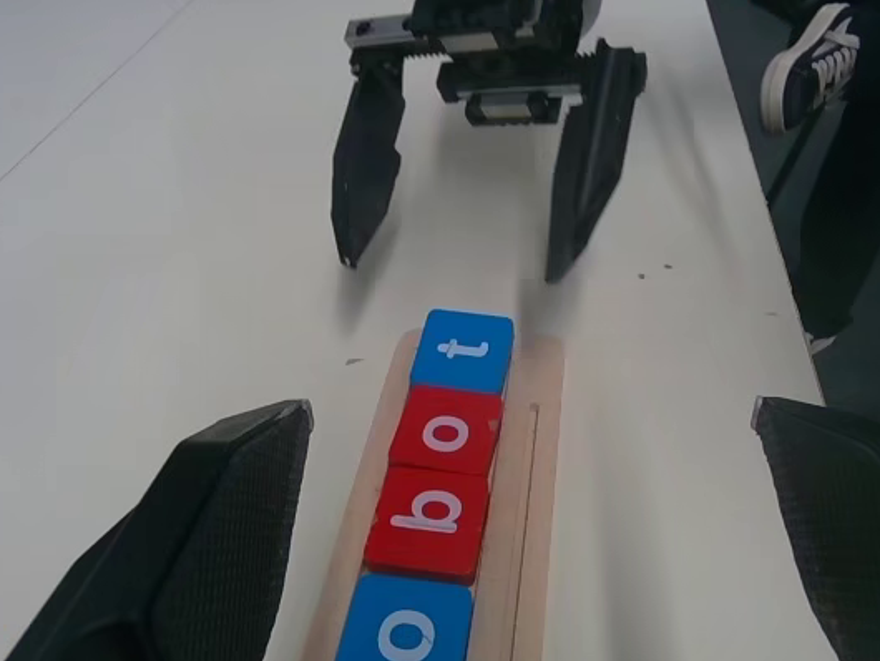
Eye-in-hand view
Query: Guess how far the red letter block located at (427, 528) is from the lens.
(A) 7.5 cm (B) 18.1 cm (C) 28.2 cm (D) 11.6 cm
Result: (B) 18.1 cm
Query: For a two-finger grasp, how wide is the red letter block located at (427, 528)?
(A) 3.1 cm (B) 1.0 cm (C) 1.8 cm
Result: (A) 3.1 cm
